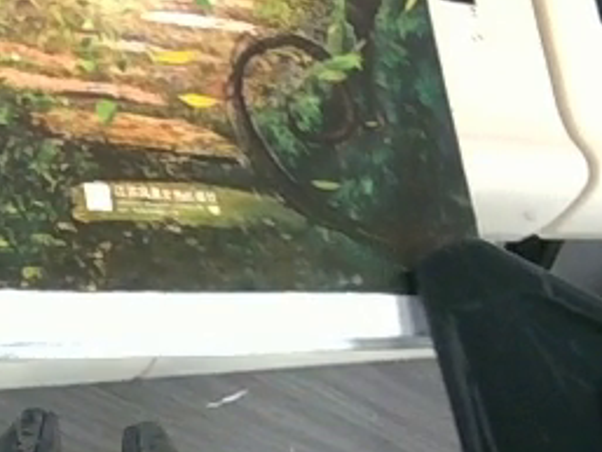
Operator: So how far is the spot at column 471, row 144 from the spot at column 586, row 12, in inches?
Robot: ~2.9 in
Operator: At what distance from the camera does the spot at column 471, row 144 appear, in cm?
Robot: I'd say 23.7 cm.
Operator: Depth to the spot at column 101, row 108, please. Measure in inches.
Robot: Roughly 6.0 in from the viewpoint.
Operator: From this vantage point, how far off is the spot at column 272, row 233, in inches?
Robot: Its depth is about 6.5 in.
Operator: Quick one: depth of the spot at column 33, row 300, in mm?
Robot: 132 mm, roughly.
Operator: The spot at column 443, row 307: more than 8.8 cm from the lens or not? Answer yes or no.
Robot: Yes
